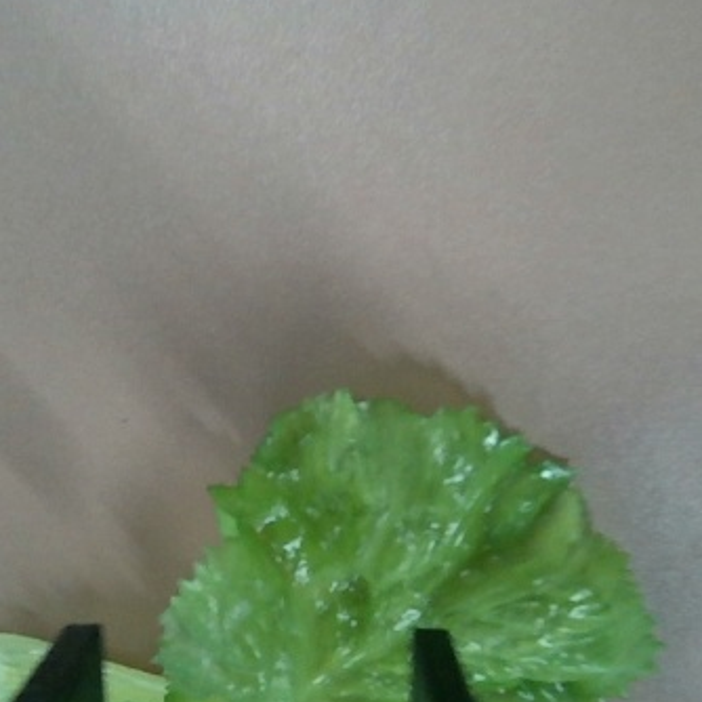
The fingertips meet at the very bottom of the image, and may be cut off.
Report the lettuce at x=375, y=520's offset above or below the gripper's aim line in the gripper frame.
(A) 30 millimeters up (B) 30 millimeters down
A

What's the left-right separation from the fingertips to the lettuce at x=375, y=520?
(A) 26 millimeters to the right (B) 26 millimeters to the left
A

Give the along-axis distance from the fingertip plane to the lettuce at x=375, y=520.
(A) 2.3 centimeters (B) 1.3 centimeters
A

